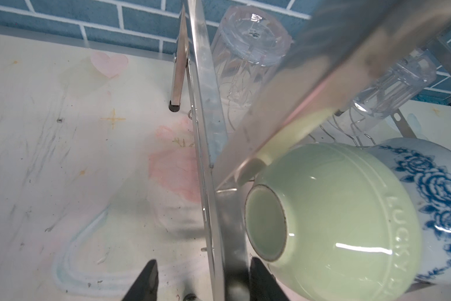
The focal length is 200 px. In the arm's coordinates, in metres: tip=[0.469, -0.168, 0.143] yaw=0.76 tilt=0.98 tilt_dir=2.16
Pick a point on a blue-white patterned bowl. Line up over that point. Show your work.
Blue-white patterned bowl: pixel (413, 162)
Where the gripper would land: (200, 267)
Offset right in the image ≈ 0.167 m
Offset up in the image ≈ 0.065 m
Image right, in the arm's axes = (cos(yaw), sin(yaw)) = (cos(0.76), sin(0.76)) = (0.725, 0.689)
Image up, in the arm's axes = (-sin(yaw), cos(yaw)) = (-0.689, 0.725)
Move = offset right × image right + offset up × image up = 0.167 × (0.725, 0.689) + 0.065 × (-0.689, 0.725) = (0.076, 0.162) m
Goal = tip + move = (0.469, -0.168) + (0.076, 0.162) = (0.545, -0.006) m
Distance to move = √(0.076² + 0.162²) = 0.179 m
Lined up before the move (within 0.02 m)? 0.179 ≥ 0.02, so no
